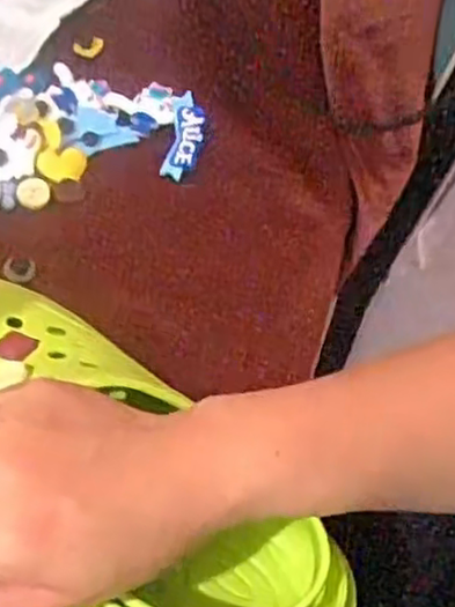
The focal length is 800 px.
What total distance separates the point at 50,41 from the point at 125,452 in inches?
14.66

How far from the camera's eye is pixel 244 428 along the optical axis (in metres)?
0.326

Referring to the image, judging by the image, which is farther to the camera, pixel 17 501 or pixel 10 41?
pixel 10 41

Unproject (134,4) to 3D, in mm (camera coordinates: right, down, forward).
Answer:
(-69, -218, 610)

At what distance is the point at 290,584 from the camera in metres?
0.371

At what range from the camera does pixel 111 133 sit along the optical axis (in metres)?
0.529

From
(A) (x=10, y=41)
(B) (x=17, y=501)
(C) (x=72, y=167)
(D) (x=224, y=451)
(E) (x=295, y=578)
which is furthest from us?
(A) (x=10, y=41)

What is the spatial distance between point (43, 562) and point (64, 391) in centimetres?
6.8

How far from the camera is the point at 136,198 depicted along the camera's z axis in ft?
1.699

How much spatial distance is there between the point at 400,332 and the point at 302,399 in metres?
1.191

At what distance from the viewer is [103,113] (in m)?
0.537

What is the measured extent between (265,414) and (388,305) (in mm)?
1198

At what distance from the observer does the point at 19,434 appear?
0.287m

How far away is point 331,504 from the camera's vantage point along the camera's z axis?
1.094 feet

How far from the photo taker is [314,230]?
529mm

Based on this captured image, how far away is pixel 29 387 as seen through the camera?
11.98 inches

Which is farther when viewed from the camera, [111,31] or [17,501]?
[111,31]

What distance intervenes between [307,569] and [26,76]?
36.7cm

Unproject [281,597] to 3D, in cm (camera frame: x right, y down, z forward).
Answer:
(2.6, 13.9, 36.8)

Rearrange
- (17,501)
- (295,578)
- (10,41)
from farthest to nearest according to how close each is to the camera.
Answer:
(10,41)
(295,578)
(17,501)

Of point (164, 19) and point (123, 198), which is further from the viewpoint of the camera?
point (164, 19)

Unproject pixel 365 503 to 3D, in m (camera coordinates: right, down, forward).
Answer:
(0.060, 0.088, 0.345)

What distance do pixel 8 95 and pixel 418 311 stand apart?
3.586 ft
